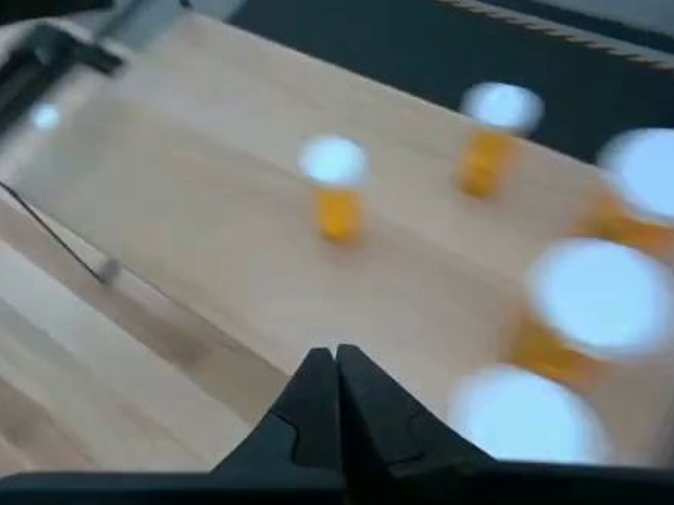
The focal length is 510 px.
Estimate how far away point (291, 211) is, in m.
0.308
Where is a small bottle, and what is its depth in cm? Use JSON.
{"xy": [502, 107], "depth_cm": 24.2}
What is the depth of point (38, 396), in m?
0.443
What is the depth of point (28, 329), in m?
0.474
